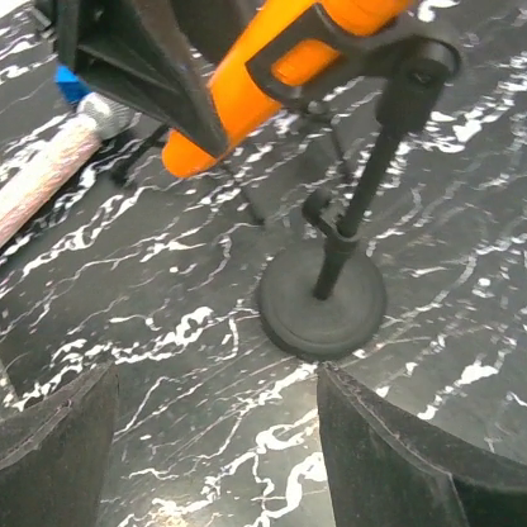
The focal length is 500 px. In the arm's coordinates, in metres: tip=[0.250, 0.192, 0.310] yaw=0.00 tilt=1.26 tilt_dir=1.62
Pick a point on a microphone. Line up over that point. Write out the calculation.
Microphone: at (240, 95)
Spot straight below the gripper: (272, 465)
Offset right in the picture ≈ 0.007 m (measured parallel to the ground, though from here the point appears left of the landing spot)
Offset up in the picture ≈ 0.127 m
Picture right, in the arm's axes = (cos(yaw), sin(yaw)) = (cos(0.00), sin(0.00)) = (1.000, 0.000)
Picture up, in the arm's axes = (-sin(yaw), cos(yaw)) = (0.000, 1.000)
Move = offset right · picture right + offset up · picture up = 0.007 · (1.000, 0.000) + 0.127 · (0.000, 1.000) = (0.007, 0.127) m
Goal = tip + move = (0.250, 0.192) + (0.007, 0.127) = (0.257, 0.319) m
Length of the move = √(0.007² + 0.127²) = 0.127 m
Lined up already (within 0.02 m)? 0.127 ≥ 0.02, so no
